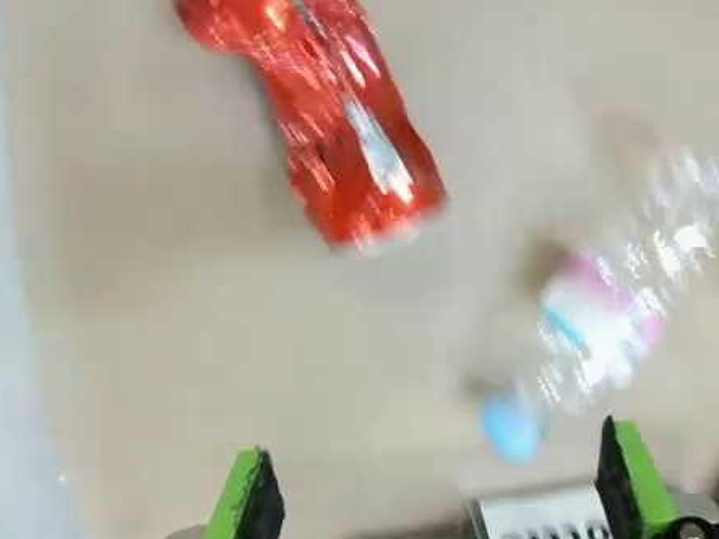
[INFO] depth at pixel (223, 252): 0.246 m
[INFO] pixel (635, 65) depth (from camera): 0.258 m
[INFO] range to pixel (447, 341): 0.287 m
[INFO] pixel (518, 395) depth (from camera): 0.278 m
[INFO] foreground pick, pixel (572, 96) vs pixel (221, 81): pixel (221, 81)
